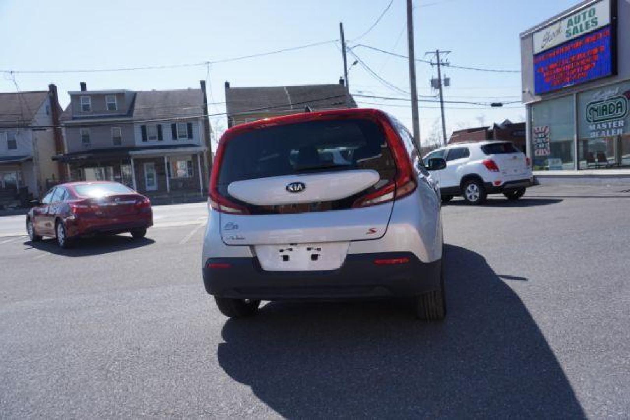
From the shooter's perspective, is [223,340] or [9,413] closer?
[9,413]

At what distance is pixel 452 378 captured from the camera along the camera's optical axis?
9.82 feet

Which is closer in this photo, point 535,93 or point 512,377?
point 512,377

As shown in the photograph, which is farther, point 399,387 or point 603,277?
point 603,277

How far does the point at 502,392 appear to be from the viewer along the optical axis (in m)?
2.79

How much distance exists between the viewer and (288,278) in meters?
3.51

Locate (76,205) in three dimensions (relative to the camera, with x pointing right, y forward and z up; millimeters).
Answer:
(-4830, 9797, 83)

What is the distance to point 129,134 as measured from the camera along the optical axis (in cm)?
3866

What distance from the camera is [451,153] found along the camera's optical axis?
543 inches

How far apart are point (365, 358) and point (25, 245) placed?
11.0 meters

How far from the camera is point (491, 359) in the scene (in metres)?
3.22

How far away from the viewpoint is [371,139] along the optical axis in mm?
3658

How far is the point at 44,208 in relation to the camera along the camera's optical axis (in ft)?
36.9

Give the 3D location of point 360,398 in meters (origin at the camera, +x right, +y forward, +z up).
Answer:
(0.27, 2.84, -1.10)

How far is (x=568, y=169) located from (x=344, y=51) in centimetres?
1571

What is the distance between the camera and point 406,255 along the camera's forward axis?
3.38m

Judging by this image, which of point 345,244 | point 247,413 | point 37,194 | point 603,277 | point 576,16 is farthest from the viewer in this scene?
point 37,194

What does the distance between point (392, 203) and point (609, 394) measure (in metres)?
1.71

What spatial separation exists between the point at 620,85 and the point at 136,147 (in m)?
32.9

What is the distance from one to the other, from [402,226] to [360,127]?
857 mm

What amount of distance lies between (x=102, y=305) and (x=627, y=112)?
16869mm

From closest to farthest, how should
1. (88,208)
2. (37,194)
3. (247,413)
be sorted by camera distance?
(247,413) → (88,208) → (37,194)

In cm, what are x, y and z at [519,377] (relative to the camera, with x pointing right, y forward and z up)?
(125, 296, -102)
